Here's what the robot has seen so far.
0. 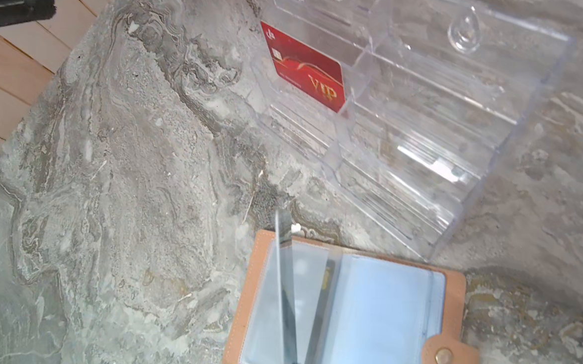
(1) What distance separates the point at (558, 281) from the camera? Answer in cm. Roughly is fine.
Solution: 20
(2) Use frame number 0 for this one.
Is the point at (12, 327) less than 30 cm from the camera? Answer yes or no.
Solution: No.
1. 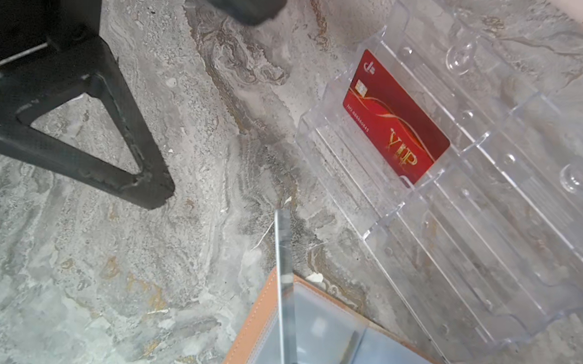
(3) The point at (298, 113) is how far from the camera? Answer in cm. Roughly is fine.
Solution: 31
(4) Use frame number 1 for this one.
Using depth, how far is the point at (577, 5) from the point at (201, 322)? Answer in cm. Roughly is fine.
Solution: 50
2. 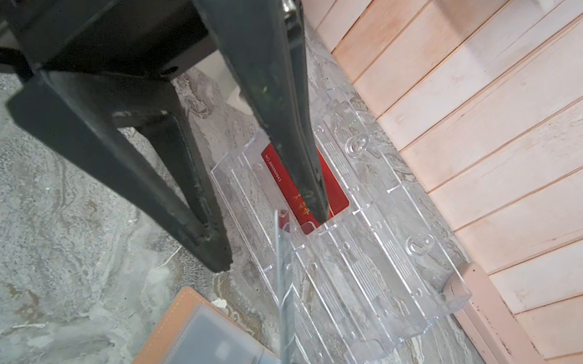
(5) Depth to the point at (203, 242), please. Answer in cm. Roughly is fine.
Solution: 12
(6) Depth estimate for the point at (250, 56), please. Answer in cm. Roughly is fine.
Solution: 9
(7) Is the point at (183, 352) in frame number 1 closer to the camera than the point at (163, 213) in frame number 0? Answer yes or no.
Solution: Yes.
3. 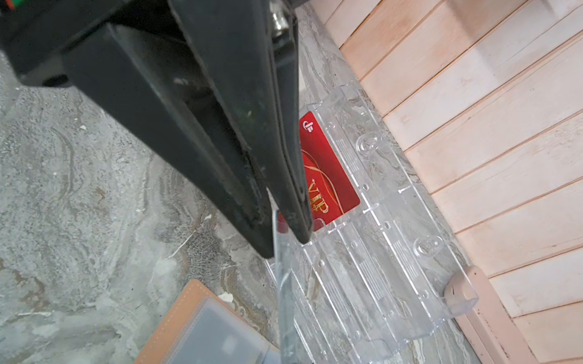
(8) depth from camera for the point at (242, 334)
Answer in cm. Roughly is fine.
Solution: 24
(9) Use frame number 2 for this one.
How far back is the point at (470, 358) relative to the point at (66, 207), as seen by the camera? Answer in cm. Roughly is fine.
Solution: 16
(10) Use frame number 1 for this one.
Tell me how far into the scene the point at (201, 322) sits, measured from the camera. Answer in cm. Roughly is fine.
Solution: 24
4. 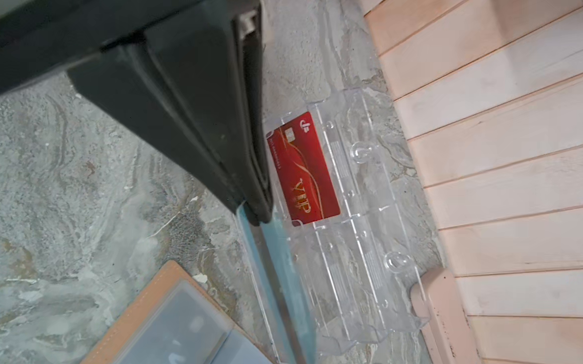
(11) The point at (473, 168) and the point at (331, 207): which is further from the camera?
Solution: point at (473, 168)
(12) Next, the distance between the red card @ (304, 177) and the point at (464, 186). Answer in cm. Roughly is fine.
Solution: 33
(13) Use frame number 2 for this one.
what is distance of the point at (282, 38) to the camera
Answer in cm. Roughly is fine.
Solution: 9
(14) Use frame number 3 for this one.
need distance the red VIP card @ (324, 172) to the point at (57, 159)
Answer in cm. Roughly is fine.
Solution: 20
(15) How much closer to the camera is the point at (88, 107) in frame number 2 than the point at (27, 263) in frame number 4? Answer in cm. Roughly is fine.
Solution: 11
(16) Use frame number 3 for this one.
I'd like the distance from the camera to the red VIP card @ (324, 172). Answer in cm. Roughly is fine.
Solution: 29
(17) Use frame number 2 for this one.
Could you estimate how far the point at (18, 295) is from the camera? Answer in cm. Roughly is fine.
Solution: 19
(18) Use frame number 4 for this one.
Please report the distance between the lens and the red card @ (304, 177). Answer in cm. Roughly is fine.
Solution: 30
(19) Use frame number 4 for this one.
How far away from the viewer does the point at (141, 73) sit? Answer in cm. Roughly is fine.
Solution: 9
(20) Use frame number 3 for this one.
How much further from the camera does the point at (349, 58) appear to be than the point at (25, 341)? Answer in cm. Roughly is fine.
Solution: 41
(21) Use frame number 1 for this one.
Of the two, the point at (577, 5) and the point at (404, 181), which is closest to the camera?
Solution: point at (404, 181)
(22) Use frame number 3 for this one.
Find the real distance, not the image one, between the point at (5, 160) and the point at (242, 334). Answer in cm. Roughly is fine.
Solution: 19
